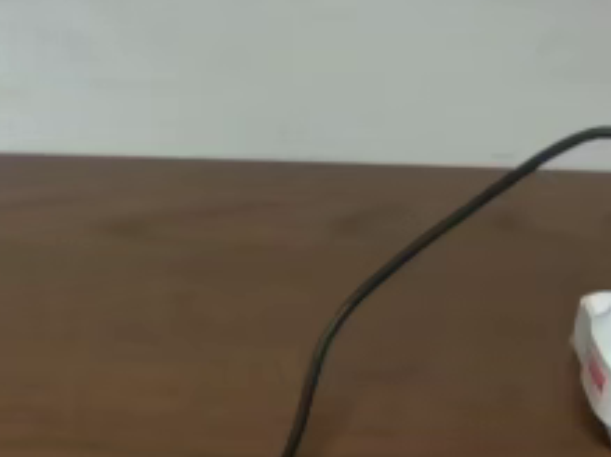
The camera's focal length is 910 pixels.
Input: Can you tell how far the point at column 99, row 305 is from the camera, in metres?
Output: 0.463 m.
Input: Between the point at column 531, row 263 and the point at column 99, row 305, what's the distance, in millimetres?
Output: 236 mm.
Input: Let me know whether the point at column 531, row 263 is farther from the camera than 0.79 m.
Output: Nope.
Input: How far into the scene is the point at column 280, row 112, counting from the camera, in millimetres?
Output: 615 mm.
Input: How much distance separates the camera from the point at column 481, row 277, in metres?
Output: 0.489 m.
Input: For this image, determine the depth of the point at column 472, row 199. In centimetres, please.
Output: 56.5 cm.
